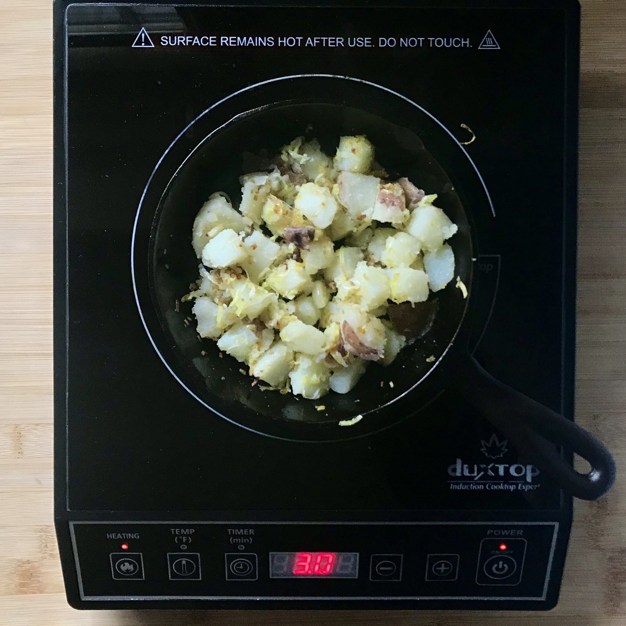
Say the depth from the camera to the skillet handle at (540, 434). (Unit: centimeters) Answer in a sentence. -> Measured from the camera, the skillet handle at (540, 434) is 45 centimeters away.
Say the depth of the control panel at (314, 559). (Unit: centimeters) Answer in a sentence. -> Measured from the camera, the control panel at (314, 559) is 51 centimeters away.
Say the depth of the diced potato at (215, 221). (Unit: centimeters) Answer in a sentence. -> Measured from the camera, the diced potato at (215, 221) is 51 centimeters away.
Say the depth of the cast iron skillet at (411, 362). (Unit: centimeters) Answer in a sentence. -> Measured from the camera, the cast iron skillet at (411, 362) is 51 centimeters away.
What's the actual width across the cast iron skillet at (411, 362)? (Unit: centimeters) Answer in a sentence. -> For the cast iron skillet at (411, 362), the width is 19 centimeters.
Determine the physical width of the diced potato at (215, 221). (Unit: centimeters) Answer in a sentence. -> The diced potato at (215, 221) has a width of 3 centimeters.
